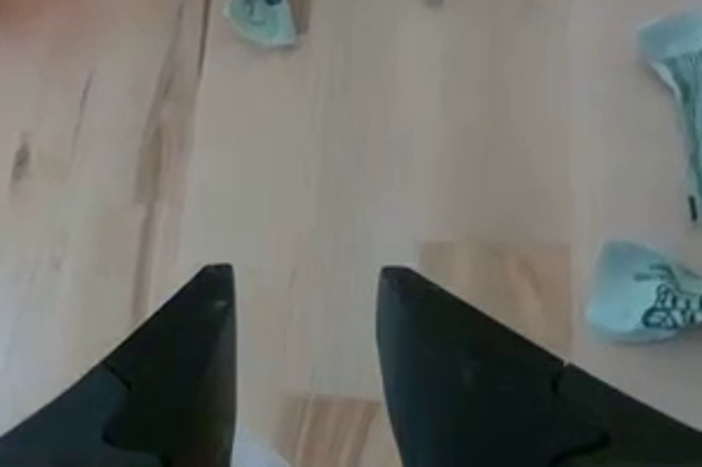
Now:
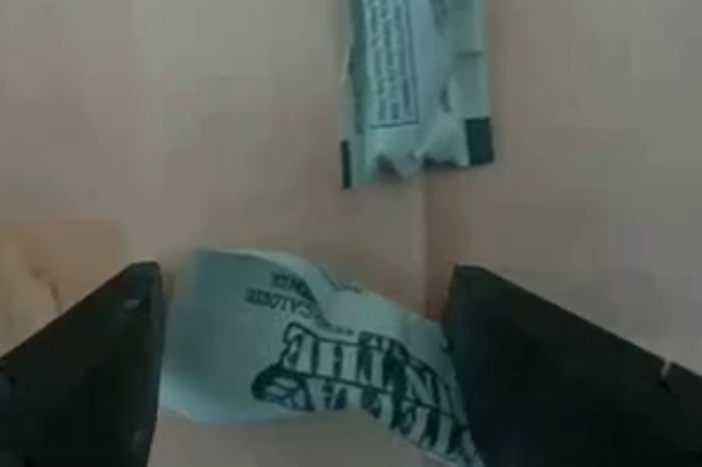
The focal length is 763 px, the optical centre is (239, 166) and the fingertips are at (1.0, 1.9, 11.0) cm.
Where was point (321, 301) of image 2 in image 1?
[678, 278]
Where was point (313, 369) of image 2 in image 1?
[674, 306]
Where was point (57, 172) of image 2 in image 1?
[535, 221]
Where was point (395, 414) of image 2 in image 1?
out of view
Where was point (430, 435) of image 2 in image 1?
out of view
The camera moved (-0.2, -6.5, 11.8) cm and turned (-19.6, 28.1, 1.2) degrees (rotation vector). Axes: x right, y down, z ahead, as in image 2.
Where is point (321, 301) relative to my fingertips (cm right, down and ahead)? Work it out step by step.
Same point in image 1: (678, 278)
Lens distortion: small
With the camera's turn undone = (678, 278) rotated by (19.6, -28.1, -1.2) degrees = (262, 7)
Disparity in y = 7 − 301 = -294 px
Pixels from centre = 7 − 166 = -159 px
Depth = (focal length × move down − pixels from centre × move ahead) / disparity = (763 × (-6.5) − (-159) × 11.8) / (-294) = (-4959.5 − (-1876.2)) / (-294) = -3083.3 / (-294) = 10.5 cm
Right of the camera = (x − centre x) × depth / focal length = (321 − 239) × 10.5 / 763 = 1.1 cm
Down from the camera = (y − centre y) × depth / focal length = (301 − 166) × 10.5 / 763 = 1.9 cm
Offset = (right, down, depth) − fingertips = (1.1, 1.9, 10.5) − (1.0, 1.9, 11.0) = (0.1, 0.0, -0.5) cm
Would closing now pinch that exact spot? yes
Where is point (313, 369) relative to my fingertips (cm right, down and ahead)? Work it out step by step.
Same point in image 1: (674, 306)
Lens distortion: small
With the camera's turn undone = (674, 306) rotated by (19.6, -28.1, -1.2) degrees = (257, 32)
Disparity in y = 32 − 369 = -337 px
Pixels from centre = 32 − 166 = -134 px
Depth = (focal length × move down − pixels from centre × move ahead) / disparity = (763 × (-6.5) − (-134) × 11.8) / (-337) = (-4959.5 − (-1581.2)) / (-337) = -3378.3 / (-337) = 10.0 cm
Right of the camera = (x − centre x) × depth / focal length = (313 − 239) × 10.0 / 763 = 1.0 cm
Down from the camera = (y − centre y) × depth / focal length = (369 − 166) × 10.0 / 763 = 2.7 cm
Offset = (right, down, depth) − fingertips = (1.0, 2.7, 10.0) − (1.0, 1.9, 11.0) = (0.0, 0.8, -1.0) cm
Would closing now pinch that exact spot? yes
